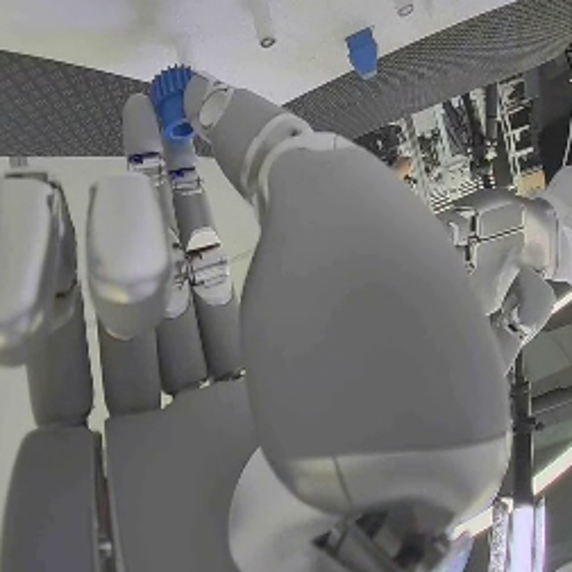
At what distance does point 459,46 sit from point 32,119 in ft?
1.290

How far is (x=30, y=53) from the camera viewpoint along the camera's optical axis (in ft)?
0.293

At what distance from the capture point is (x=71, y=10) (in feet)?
0.256

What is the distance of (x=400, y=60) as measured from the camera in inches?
10.10

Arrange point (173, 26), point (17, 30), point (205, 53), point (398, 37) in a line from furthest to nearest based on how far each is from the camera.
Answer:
point (398, 37)
point (205, 53)
point (173, 26)
point (17, 30)

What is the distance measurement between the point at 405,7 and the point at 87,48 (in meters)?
0.164

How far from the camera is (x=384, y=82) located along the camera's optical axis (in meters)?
0.312

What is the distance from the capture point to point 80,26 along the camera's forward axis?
89 mm

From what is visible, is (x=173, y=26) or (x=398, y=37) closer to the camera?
(x=173, y=26)

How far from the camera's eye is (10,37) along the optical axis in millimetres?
73

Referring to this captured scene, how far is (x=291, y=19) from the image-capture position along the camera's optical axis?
5.55 inches

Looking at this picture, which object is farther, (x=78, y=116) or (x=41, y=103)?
(x=78, y=116)

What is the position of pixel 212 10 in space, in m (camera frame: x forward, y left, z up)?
(0.112, 0.033, 0.099)

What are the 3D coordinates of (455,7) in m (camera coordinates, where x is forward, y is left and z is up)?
(0.161, -0.126, 0.149)

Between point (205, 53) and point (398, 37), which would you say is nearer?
point (205, 53)

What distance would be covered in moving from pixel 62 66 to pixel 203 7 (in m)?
0.083

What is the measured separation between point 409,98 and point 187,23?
16.43 inches

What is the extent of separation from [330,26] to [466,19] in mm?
136

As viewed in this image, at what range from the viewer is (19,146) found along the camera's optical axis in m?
0.173

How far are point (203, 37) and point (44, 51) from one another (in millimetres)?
81

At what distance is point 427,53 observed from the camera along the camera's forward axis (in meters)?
0.256

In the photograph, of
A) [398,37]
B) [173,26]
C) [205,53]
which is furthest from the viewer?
[398,37]

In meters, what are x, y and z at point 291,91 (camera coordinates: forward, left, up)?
(0.253, -0.007, 0.139)
